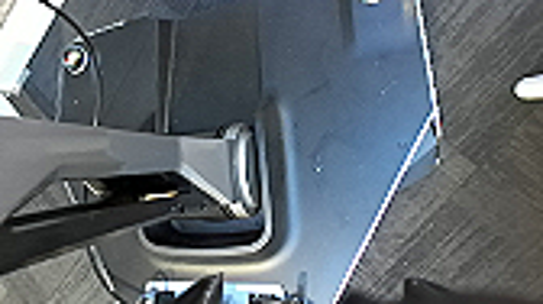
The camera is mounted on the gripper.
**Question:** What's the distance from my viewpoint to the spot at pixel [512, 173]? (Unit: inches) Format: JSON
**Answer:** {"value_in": 23.2}

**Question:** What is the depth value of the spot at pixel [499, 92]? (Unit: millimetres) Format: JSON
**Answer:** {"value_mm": 592}

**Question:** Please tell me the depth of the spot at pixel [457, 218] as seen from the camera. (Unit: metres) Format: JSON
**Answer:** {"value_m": 0.625}

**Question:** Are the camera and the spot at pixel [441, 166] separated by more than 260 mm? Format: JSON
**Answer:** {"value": true}

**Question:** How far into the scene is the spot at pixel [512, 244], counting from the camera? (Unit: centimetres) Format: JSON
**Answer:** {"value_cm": 59.6}

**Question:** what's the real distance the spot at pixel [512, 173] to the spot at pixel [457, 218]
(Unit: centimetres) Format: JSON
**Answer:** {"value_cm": 14.3}

